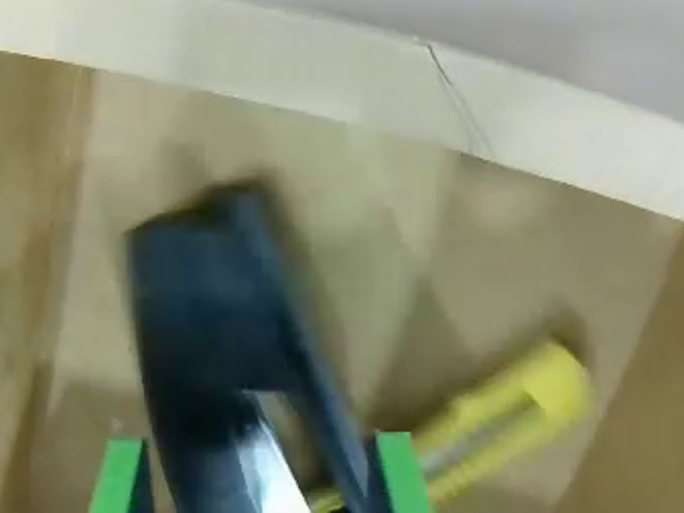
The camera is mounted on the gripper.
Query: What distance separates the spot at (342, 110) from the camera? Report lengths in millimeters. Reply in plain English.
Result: Roughly 112mm from the viewpoint.
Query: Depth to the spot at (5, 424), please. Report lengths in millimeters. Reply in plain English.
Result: The camera is 196mm from the spot at (5, 424).
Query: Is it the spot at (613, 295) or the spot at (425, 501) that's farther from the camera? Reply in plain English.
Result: The farther one is the spot at (613, 295).
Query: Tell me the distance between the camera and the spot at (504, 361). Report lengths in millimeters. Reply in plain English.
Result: It's about 218mm away.
